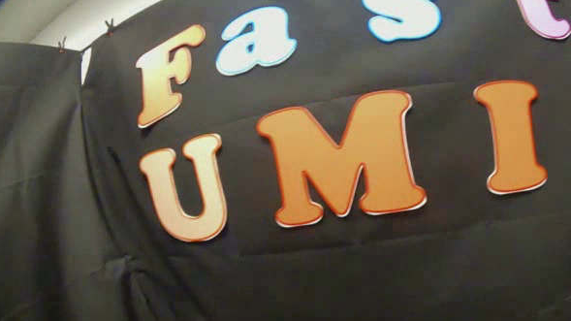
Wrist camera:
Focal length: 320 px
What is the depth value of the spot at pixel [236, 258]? ~859 mm.
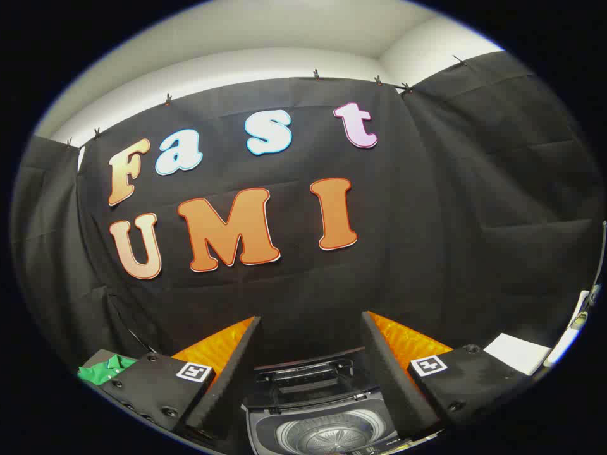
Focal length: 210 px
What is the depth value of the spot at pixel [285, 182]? ~832 mm.
